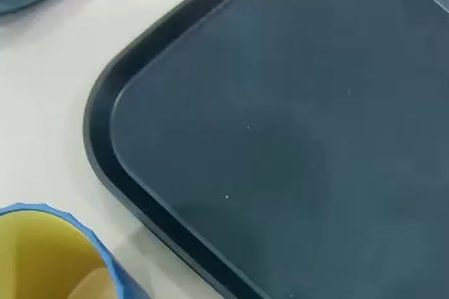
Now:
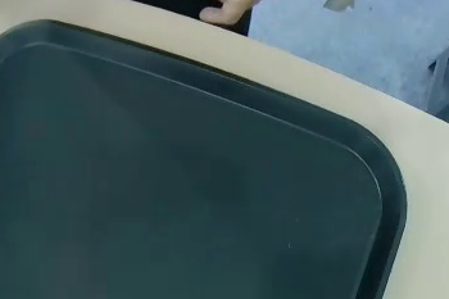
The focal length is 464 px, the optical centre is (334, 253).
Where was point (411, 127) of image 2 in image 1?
out of view
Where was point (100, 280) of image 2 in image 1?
[384, 187]
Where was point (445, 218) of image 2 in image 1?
out of view
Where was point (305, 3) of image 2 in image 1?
out of view
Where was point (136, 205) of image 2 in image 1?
[437, 136]
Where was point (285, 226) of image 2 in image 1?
out of view
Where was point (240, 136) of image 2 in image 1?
out of view
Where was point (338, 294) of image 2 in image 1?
out of view
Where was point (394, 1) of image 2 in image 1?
out of view
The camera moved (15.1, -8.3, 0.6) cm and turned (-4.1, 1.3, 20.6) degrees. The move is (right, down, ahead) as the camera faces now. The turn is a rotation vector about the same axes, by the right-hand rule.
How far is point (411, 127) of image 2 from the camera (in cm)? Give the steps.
Match in image 1: out of view, so can't triangulate
Estimated depth ≈ 32.5 cm
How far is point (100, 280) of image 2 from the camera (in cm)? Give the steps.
Match in image 1: (384, 187)
Lens distortion: too large to triangulate
Estimated depth ≈ 26.7 cm
